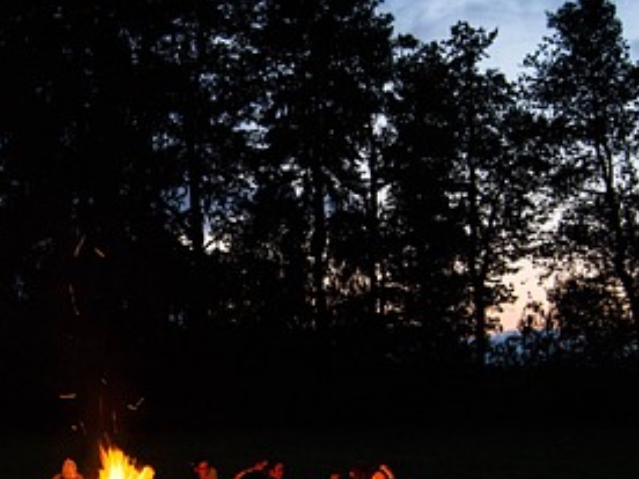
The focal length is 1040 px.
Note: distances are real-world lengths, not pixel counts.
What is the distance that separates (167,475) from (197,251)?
1275 centimetres

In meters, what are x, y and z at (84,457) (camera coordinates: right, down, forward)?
(-6.53, 6.09, 28.17)

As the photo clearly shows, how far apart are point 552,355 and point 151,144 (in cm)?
1680

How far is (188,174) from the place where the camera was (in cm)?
3740

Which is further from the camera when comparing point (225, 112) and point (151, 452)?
point (225, 112)

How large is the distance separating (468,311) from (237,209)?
32.3 feet

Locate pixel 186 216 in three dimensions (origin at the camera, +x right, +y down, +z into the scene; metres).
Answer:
(-4.61, -0.81, 35.76)

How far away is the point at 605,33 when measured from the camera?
140 ft

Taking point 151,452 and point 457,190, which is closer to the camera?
point 151,452

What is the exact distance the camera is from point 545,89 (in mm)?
42833

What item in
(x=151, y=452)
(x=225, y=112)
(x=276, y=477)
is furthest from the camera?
(x=225, y=112)

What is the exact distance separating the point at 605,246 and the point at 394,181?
8.36m

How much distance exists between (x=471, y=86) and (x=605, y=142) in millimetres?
5571

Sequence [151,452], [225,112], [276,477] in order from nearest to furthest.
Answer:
[276,477] < [151,452] < [225,112]

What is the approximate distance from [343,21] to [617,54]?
10639 mm

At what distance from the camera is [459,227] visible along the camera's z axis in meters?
41.4

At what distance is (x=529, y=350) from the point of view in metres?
39.6

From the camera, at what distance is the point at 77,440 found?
31.1 metres

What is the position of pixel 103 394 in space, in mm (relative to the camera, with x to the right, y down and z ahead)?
(-6759, 4865, 31783)

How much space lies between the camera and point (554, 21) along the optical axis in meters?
43.0

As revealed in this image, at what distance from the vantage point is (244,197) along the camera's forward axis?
126ft

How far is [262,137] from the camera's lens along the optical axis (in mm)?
39966
